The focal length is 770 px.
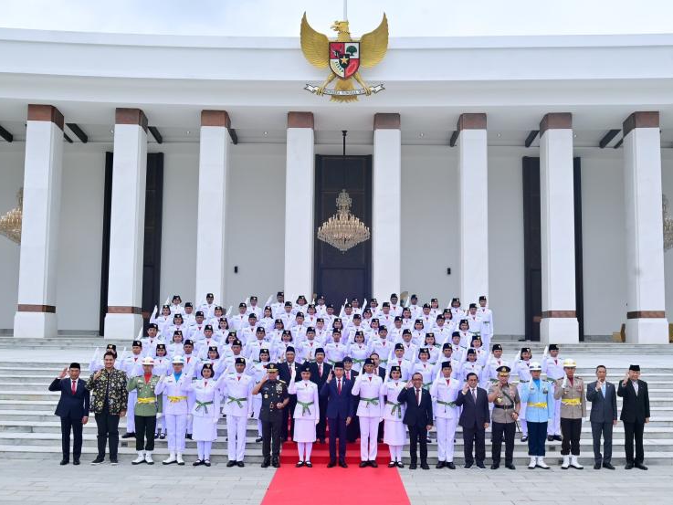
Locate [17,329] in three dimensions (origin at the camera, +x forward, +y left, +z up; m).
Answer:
(19.16, 7.88, -1.90)

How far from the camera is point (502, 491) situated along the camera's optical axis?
29.2ft

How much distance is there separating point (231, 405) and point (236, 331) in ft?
12.1

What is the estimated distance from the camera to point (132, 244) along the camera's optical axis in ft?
64.9

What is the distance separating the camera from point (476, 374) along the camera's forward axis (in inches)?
423

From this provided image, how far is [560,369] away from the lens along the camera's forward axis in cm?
1185

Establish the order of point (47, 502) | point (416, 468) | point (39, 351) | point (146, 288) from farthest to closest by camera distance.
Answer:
point (146, 288)
point (39, 351)
point (416, 468)
point (47, 502)

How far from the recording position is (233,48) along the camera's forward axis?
761 inches

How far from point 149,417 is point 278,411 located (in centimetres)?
178

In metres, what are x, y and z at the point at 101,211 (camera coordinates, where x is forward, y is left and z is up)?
(24.64, 7.47, 1.31)

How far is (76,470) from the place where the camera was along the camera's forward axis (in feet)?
32.5

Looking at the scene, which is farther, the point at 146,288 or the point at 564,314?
the point at 146,288

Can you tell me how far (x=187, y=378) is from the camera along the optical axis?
10.8 metres

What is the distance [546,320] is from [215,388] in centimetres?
1133

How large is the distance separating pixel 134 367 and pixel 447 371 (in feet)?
15.8

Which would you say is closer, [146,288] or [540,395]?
[540,395]

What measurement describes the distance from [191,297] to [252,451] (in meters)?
13.7

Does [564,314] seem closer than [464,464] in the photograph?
No

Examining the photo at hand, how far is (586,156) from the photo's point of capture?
80.4ft

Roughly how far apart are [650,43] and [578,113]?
7.81 ft

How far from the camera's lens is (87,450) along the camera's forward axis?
1098 centimetres

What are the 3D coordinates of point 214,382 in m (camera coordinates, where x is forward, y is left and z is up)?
(10.89, 1.72, -1.83)

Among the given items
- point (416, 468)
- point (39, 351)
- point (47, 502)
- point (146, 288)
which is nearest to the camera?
point (47, 502)
